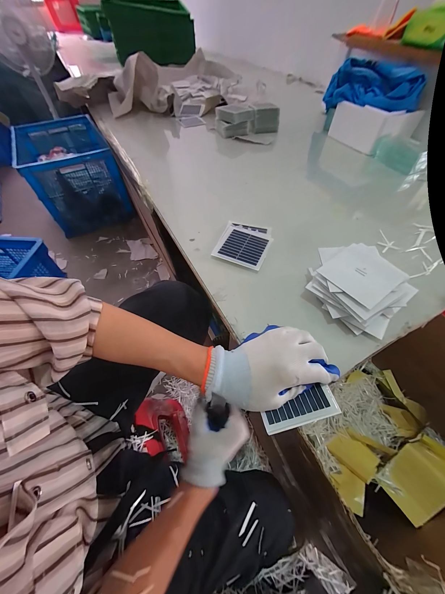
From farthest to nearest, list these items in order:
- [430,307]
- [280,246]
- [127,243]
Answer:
1. [127,243]
2. [280,246]
3. [430,307]

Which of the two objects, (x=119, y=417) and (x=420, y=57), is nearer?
(x=119, y=417)

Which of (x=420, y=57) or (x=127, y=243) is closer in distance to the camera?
(x=420, y=57)

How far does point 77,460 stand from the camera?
0.230 m

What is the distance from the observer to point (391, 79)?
2.031 feet

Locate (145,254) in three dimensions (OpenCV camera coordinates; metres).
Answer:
(-0.548, -0.305, 1.523)

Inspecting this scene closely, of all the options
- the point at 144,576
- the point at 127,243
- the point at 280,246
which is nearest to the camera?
the point at 144,576

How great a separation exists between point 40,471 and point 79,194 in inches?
68.20

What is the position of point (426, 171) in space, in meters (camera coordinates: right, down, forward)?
(0.580, -0.359, 0.606)

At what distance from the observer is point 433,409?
70.1cm

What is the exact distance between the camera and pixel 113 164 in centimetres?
139.2

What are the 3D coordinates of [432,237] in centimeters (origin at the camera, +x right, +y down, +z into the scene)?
(44.1, -12.6, 44.5)

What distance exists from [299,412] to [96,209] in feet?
6.134

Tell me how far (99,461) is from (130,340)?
203mm

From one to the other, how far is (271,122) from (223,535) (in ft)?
3.569

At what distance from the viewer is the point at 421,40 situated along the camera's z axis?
56.2 centimetres

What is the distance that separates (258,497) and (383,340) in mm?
340

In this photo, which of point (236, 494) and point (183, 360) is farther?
point (236, 494)

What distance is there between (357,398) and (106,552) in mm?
735

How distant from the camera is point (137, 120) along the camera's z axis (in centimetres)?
88.4

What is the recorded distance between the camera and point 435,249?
424 mm

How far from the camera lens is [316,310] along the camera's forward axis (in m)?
0.344

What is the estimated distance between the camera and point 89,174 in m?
1.436
